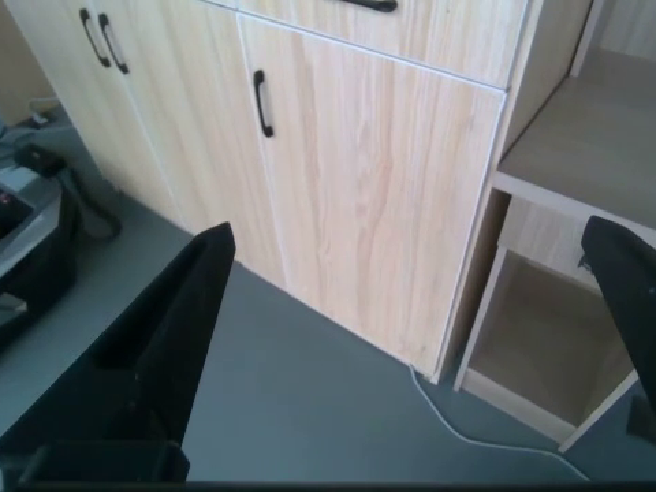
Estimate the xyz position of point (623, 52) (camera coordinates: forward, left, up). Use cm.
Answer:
(75.2, -52.3, 34.2)

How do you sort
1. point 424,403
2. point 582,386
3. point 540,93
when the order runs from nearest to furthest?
point 540,93 → point 582,386 → point 424,403

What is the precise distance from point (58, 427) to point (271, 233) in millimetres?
946

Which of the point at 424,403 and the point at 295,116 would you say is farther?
the point at 424,403

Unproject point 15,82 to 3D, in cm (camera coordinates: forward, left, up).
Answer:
(168.7, 109.7, 57.7)

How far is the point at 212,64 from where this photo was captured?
779 millimetres

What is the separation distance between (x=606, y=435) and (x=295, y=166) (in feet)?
2.945

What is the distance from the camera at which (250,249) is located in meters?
1.132

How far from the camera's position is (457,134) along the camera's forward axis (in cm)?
57.2

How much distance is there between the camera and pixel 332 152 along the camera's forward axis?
731 millimetres

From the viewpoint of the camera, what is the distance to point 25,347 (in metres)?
1.237

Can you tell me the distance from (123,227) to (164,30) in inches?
32.48

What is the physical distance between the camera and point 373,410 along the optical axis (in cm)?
103.4

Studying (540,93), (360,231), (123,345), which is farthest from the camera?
(360,231)

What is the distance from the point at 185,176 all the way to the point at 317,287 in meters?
0.413

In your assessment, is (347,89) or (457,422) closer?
(347,89)

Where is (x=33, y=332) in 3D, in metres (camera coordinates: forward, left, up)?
(1.264, 0.785, -0.235)

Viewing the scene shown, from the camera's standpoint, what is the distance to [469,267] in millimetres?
720

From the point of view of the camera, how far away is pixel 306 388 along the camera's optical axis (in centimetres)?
108.2

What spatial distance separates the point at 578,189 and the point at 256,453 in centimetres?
85.0

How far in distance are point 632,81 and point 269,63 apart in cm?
58.4

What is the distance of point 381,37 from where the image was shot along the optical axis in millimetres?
555

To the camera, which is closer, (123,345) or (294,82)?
(123,345)
